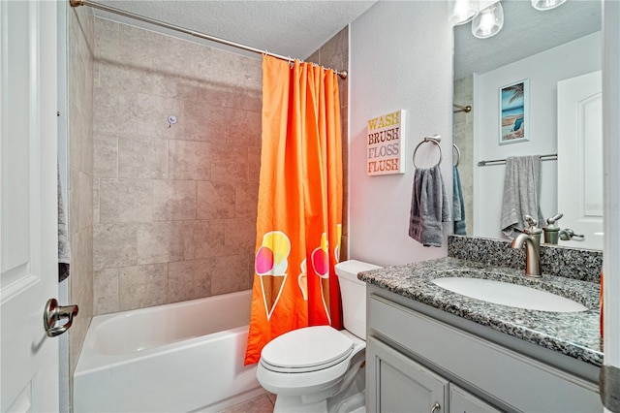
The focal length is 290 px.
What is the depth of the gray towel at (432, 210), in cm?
140.0
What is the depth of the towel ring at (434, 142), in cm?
144.5
